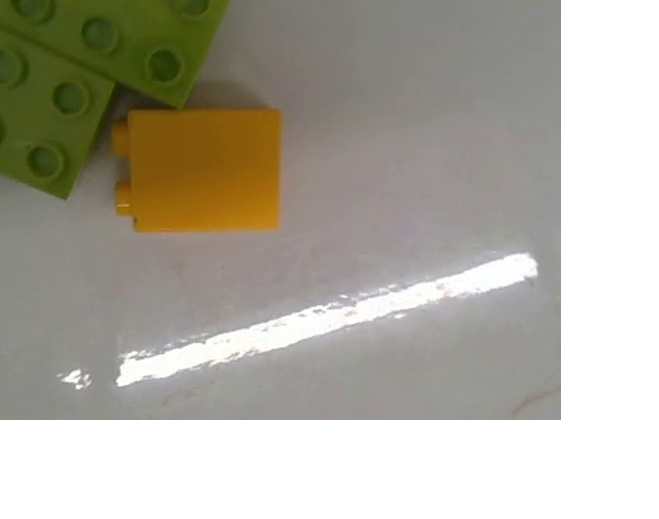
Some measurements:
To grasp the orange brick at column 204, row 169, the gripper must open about 3.8 centimeters.
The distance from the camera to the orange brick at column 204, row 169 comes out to 14.6 centimeters.
